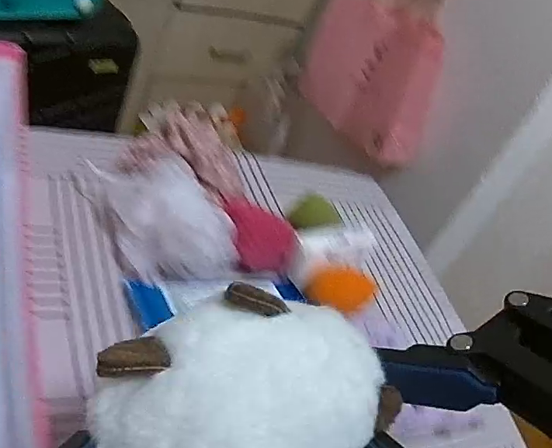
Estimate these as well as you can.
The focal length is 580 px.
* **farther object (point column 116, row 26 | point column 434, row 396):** point column 116, row 26
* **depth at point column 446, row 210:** 103 cm
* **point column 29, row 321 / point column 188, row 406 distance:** 10 cm
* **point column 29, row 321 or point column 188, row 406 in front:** point column 188, row 406
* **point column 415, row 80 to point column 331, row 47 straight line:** 24 cm
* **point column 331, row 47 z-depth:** 117 cm
